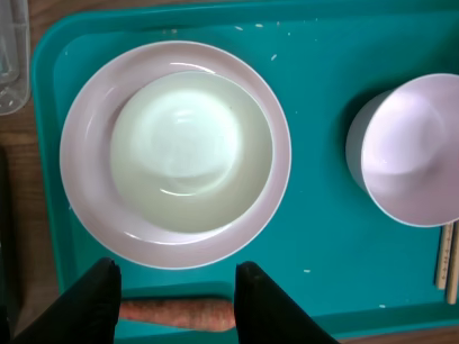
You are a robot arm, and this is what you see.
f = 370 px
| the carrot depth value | 31.4 centimeters |
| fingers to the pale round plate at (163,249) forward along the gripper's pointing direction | 17.2 centimeters |
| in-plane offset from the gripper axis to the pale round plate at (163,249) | left: 1.3 centimeters, down: 14.4 centimeters |
